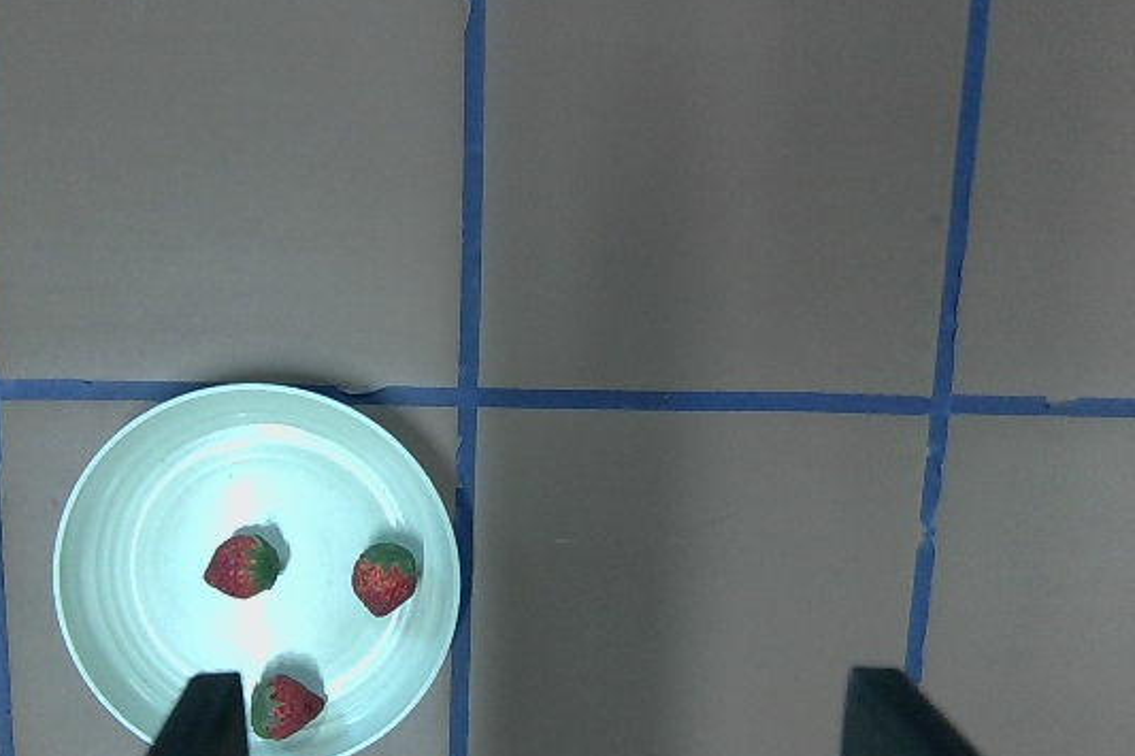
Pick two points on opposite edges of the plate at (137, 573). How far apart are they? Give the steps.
True size ~ 19.9 cm
Edges: (62, 513), (451, 638)
Size in the image = sqrt((451 - 62)**2 + (638 - 513)**2) = 409 px
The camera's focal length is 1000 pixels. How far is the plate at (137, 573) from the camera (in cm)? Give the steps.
Distance = focal length * true size / size in the image = 1000 * 19.9 / 409 = 48.7 cm
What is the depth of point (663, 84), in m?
0.475
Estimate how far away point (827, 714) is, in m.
0.528
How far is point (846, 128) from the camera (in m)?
0.480
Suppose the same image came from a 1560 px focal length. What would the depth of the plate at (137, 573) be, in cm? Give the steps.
Distance = focal length * true size / size in the image = 1560 * 19.9 / 409 = 75.9 cm
